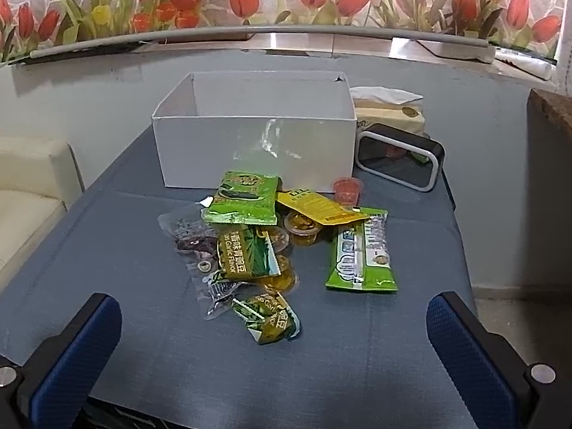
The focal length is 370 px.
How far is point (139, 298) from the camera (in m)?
0.39
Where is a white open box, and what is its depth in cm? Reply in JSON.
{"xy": [253, 142], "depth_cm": 50.3}
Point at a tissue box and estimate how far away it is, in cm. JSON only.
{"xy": [389, 114], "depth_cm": 58.6}
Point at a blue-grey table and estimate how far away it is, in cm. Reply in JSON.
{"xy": [368, 364], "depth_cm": 31.9}
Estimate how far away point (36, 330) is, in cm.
34.1
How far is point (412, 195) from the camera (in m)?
0.53
